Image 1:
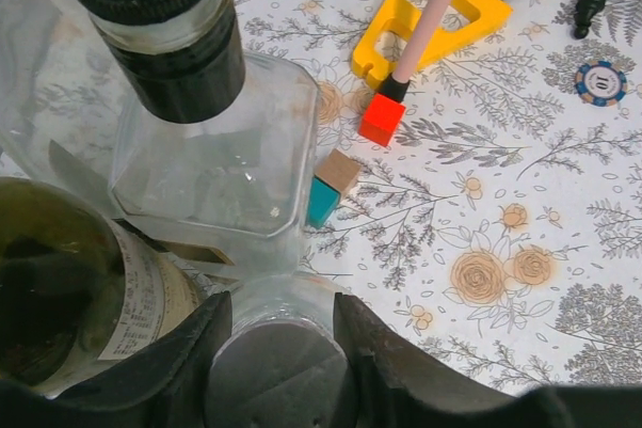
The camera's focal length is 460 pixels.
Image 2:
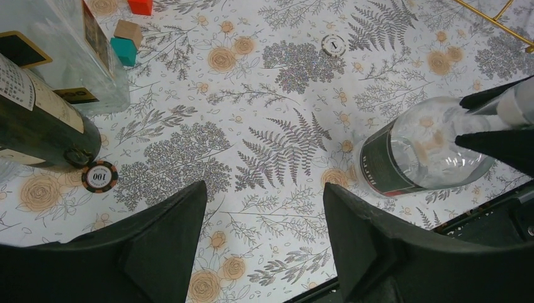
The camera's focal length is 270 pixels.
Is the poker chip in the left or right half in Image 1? right
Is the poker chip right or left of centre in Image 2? left
